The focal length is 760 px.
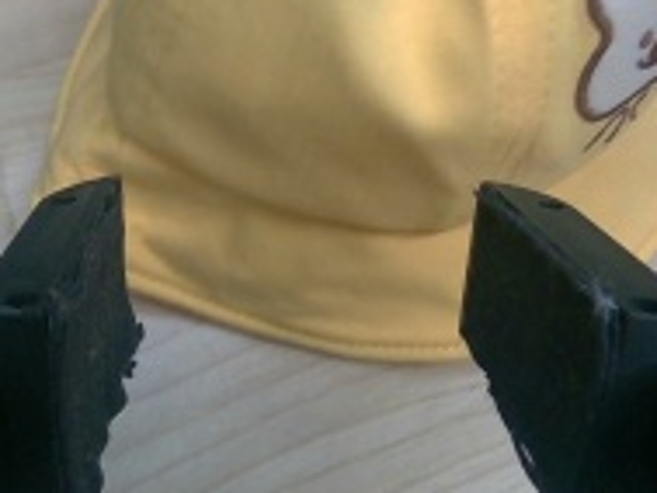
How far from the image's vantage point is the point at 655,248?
225 mm

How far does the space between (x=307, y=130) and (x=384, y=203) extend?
0.026 meters

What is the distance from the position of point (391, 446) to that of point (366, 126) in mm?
86

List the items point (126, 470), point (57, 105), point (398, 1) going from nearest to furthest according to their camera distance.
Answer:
point (398, 1) < point (126, 470) < point (57, 105)

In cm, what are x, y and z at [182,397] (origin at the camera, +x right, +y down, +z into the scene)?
(-3.8, 3.8, 19.1)

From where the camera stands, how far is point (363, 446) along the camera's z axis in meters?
0.192

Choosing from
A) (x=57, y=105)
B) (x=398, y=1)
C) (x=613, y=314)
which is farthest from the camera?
(x=57, y=105)

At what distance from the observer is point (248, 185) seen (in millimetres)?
166

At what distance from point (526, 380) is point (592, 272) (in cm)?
1.7

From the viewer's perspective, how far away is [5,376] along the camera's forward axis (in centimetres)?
7.2

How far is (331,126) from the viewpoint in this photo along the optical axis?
5.86 inches

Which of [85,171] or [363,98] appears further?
[85,171]

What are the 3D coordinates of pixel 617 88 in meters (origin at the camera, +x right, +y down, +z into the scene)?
(0.059, -0.033, 0.165)

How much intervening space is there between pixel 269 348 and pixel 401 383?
0.115 ft

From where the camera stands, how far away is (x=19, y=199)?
0.207 metres

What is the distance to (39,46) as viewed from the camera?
23.1cm

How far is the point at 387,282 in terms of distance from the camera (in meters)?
0.188

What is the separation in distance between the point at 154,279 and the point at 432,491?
0.282 feet

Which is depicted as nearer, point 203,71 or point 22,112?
point 203,71

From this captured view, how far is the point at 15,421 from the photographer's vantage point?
0.241ft

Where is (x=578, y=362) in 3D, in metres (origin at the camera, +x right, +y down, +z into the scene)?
(0.025, 0.012, 0.082)

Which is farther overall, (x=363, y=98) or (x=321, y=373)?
(x=321, y=373)

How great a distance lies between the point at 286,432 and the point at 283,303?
32mm
